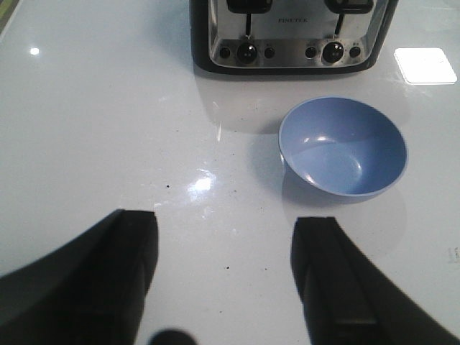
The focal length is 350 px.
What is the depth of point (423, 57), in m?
0.54
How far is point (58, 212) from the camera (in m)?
0.39
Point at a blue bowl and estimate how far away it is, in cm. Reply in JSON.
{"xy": [344, 147], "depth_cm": 43.3}
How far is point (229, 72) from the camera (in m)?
0.50
